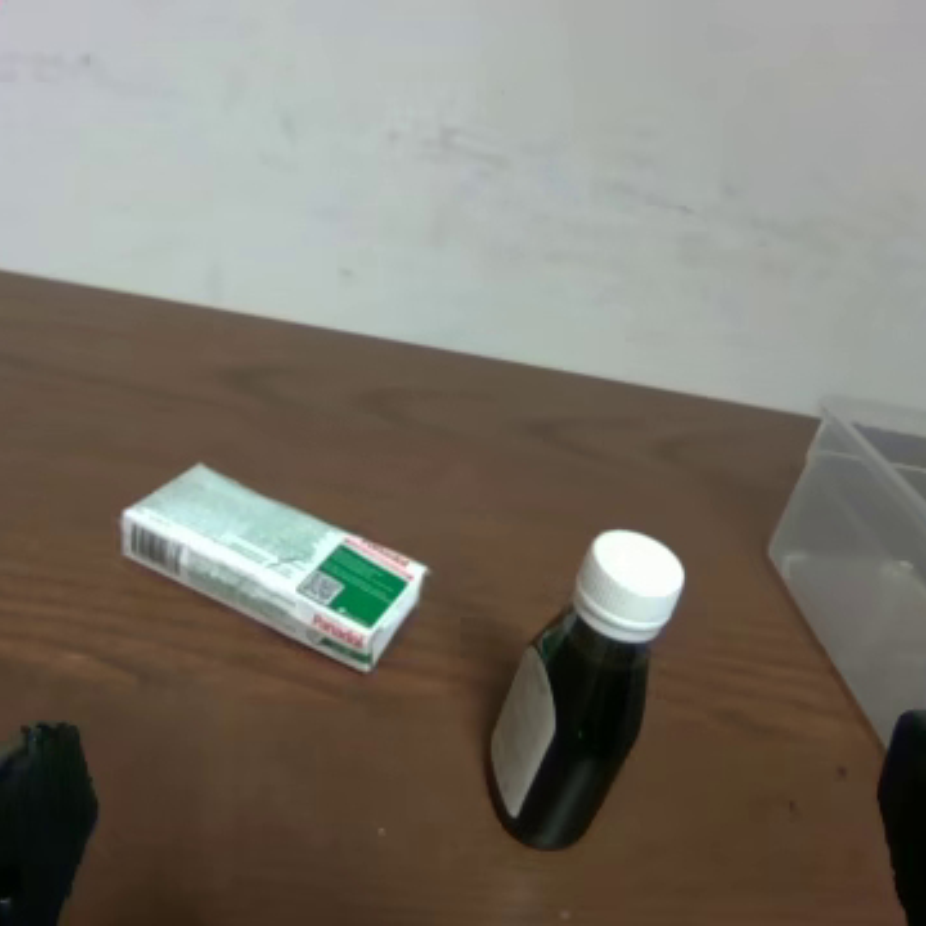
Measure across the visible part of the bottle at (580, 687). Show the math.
Actual size ≈ 4.2 cm
Edges: (521, 665), (641, 711)
Size in the image = √((641 − 521)² + (711 − 665)²) = 129 px
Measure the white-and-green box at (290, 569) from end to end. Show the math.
Actual size ≈ 12.3 cm
Edges: (142, 499), (400, 622)
Size in the image = √((400 − 142)² + (622 − 499)²) = 286 px
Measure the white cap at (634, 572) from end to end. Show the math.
Actual size ≈ 3.4 cm
Edges: (604, 634), (652, 537)
Size in the image = √((652 − 604)² + (634 − 537)²) = 108 px
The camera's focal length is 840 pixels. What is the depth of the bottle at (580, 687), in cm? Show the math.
Distance from the camera = focal length × actual size / size in the image = 840 × 4.2 / 129 = 27.3 cm
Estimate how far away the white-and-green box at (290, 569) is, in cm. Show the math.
Distance from the camera = focal length × actual size / size in the image = 840 × 12.3 / 286 = 36.1 cm
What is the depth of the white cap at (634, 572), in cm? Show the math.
Distance from the camera = focal length × actual size / size in the image = 840 × 3.4 / 108 = 26.4 cm
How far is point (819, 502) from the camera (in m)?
0.428
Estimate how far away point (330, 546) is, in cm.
35.3
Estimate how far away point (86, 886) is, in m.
0.242
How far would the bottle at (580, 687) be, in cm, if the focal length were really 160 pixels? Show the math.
Distance from the camera = focal length × actual size / size in the image = 160 × 4.2 / 129 = 5.2 cm
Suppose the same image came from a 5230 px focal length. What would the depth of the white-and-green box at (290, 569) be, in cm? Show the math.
Distance from the camera = focal length × actual size / size in the image = 5230 × 12.3 / 286 = 224.9 cm
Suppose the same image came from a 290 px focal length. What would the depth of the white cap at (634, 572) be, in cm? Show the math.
Distance from the camera = focal length × actual size / size in the image = 290 × 3.4 / 108 = 9.1 cm
